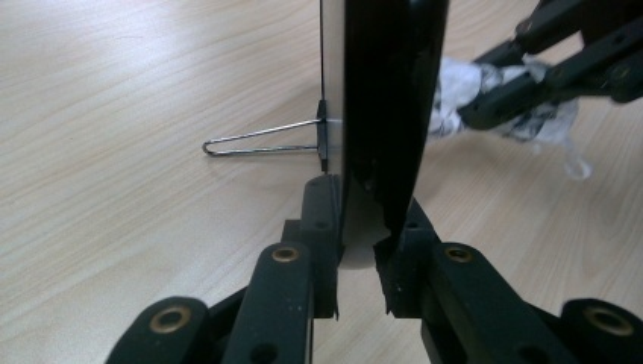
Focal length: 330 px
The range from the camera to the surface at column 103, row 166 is 18.3 centimetres.
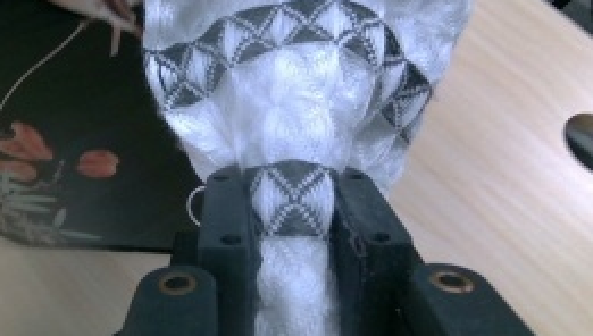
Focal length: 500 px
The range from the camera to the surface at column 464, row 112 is 34.0 centimetres.
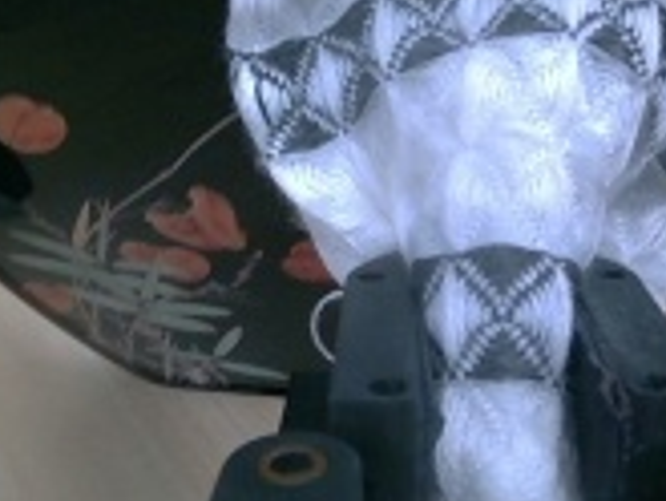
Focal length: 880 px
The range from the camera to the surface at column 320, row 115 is 10.0 centimetres.
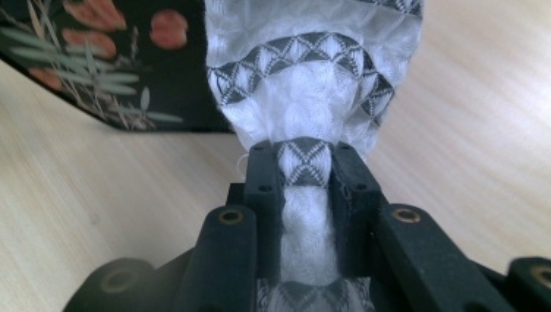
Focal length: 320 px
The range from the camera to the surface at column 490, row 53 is 23.4 centimetres.
